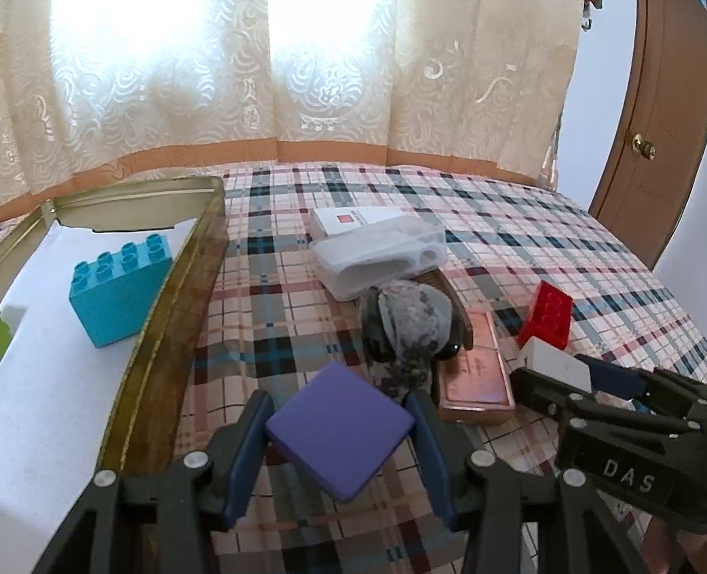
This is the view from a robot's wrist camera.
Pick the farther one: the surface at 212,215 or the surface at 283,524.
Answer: The surface at 212,215
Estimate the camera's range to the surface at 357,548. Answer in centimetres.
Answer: 9.6 cm
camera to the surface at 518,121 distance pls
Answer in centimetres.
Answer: 41.5 cm
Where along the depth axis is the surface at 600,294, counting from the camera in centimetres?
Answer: 26.9 cm
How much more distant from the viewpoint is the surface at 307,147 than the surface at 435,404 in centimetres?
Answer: 25.2 cm
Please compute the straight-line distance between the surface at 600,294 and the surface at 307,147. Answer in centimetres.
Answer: 39.0 cm
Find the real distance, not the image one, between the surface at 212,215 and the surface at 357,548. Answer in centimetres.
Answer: 19.9 cm
